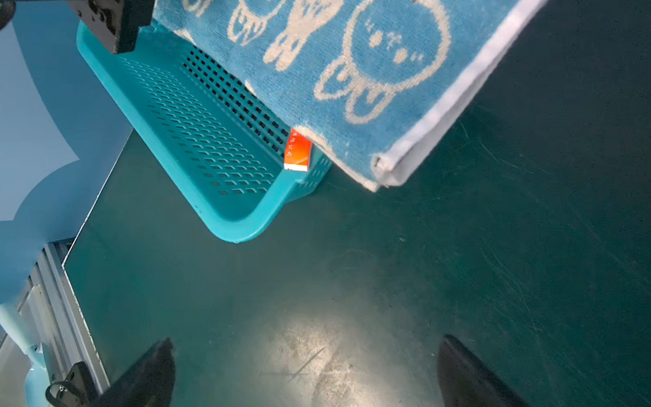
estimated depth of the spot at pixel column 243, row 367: 290 mm.
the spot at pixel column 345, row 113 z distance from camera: 147 mm.
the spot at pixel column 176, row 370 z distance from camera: 324 mm.
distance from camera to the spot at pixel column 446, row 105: 128 mm.
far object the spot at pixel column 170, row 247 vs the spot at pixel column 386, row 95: The spot at pixel column 170, row 247.
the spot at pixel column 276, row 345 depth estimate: 279 mm.
